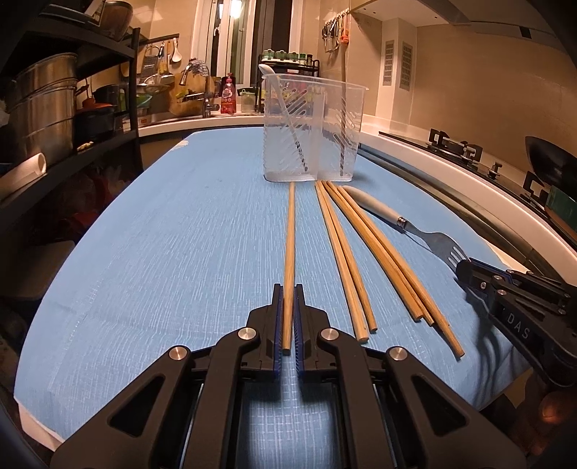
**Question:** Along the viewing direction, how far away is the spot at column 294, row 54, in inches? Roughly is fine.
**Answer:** Depth: 42 in.

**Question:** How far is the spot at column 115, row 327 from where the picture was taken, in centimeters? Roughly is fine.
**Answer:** It's roughly 10 cm from the lens.

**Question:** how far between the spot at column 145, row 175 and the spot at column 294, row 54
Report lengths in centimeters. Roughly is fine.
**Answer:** That's roughly 132 cm.

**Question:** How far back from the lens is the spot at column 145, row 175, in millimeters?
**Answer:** The spot at column 145, row 175 sits about 332 mm away.

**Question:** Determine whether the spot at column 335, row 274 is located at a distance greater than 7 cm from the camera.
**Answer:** Yes.

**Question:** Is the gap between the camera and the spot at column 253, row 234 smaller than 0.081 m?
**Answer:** No.

